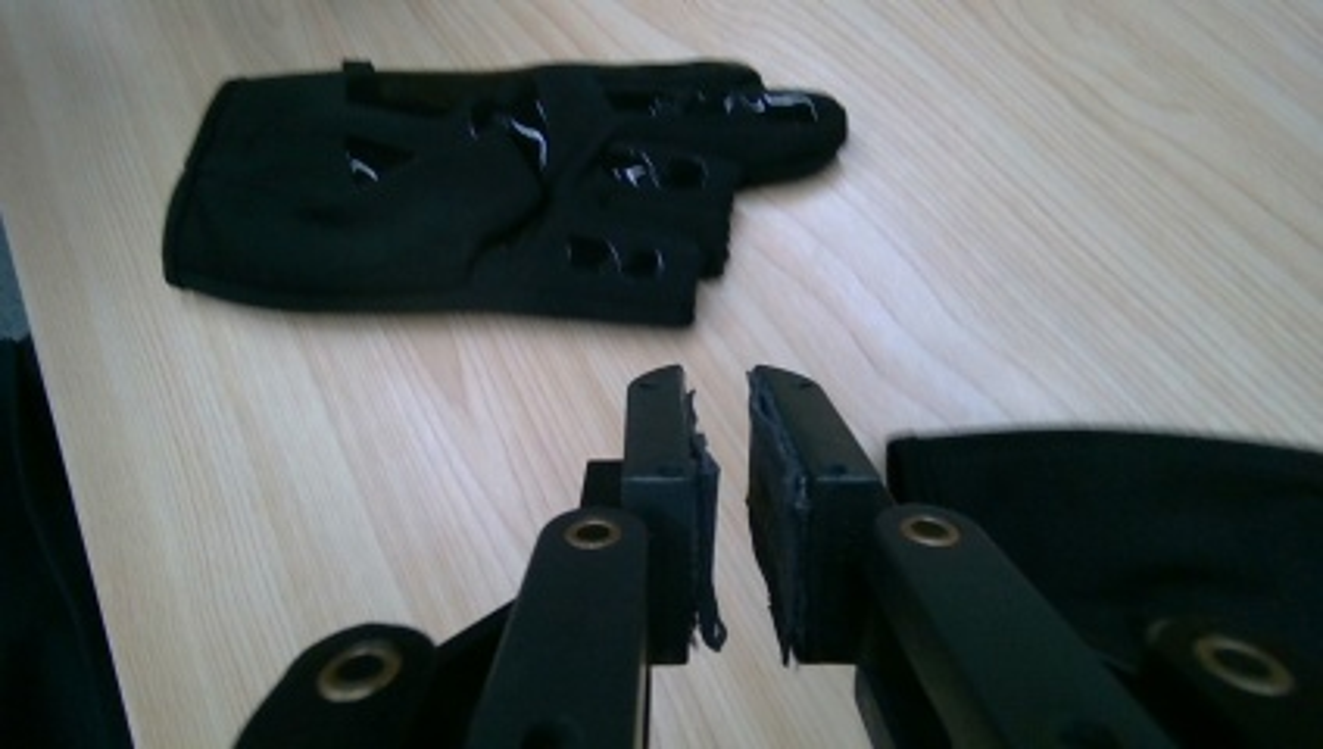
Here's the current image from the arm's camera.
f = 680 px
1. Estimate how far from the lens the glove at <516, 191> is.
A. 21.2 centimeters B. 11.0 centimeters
A
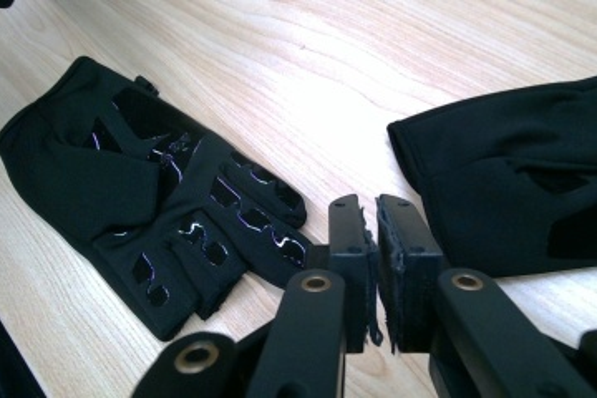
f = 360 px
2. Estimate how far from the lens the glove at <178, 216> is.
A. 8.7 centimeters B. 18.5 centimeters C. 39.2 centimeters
B
